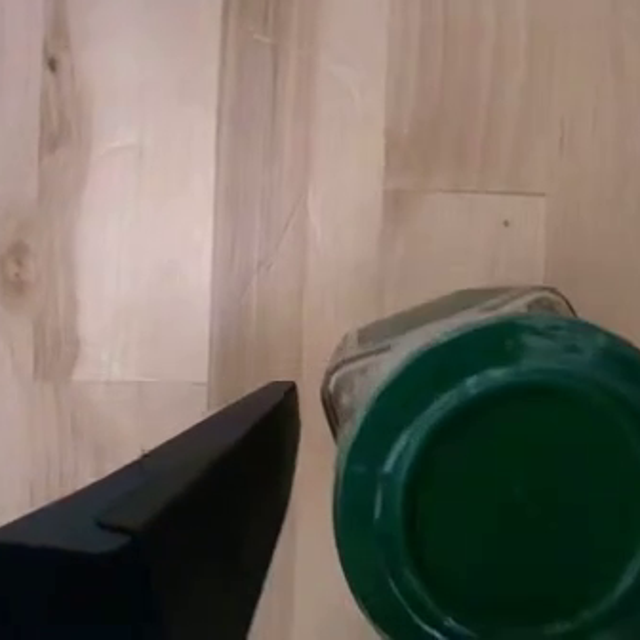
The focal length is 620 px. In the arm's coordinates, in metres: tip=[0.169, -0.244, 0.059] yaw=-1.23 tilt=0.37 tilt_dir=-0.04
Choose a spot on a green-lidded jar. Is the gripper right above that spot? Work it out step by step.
Green-lidded jar: pixel (517, 469)
Where the gripper would land: (467, 412)
Error right in the image ≈ -0.003 m
Error up in the image ≈ 0.000 m
Image right, in the arm's axes = (cos(yaw), sin(yaw)) = (cos(-1.23), sin(-1.23)) = (0.334, -0.942)
Image up, in the arm's axes = (-sin(yaw), cos(yaw)) = (0.942, 0.334)
Move = error right × image right + error up × image up = -0.003 × (0.334, -0.942) + 0.000 × (0.942, 0.334) = (-0.001, 0.003) m
New position = tip + move = (0.169, -0.244) + (-0.001, 0.003) = (0.168, -0.241) m
Length of the move = √((-0.001)² + 0.003²) = 0.003 m
Lined up (within 0.02 m)? 0.003 < 0.02, so yes
